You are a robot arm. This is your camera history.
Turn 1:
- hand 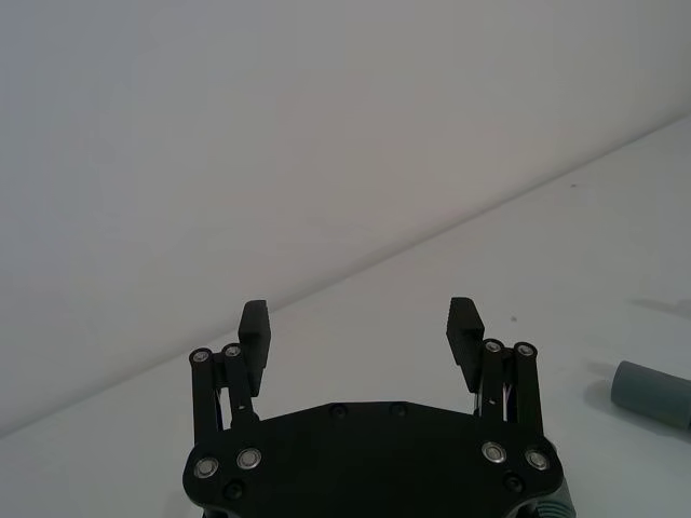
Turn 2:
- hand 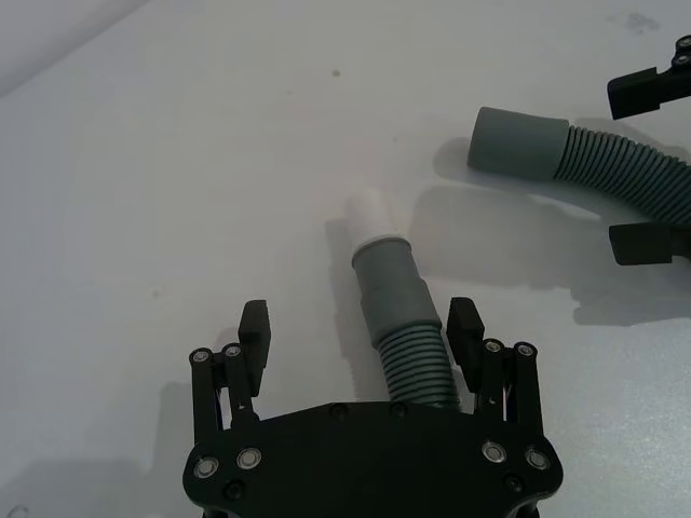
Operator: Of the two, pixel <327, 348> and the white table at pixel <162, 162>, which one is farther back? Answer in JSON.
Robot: {"result": "white table at pixel <162, 162>"}
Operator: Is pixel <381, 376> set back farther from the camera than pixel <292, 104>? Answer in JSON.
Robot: {"result": false}
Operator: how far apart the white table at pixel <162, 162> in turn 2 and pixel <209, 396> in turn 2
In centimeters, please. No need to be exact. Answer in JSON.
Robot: {"result_cm": 10}
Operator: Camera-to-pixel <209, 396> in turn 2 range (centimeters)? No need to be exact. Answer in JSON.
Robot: {"result_cm": 11}
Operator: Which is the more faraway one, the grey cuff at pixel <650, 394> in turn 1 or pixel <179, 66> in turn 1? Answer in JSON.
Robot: {"result": "pixel <179, 66> in turn 1"}
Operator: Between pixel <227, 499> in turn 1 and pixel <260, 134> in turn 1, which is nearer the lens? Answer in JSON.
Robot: {"result": "pixel <227, 499> in turn 1"}
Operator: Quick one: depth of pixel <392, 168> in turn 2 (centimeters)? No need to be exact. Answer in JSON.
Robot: {"result_cm": 17}
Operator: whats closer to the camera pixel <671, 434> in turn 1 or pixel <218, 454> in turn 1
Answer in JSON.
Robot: {"result": "pixel <218, 454> in turn 1"}
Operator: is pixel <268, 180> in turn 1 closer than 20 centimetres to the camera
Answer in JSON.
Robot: {"result": false}
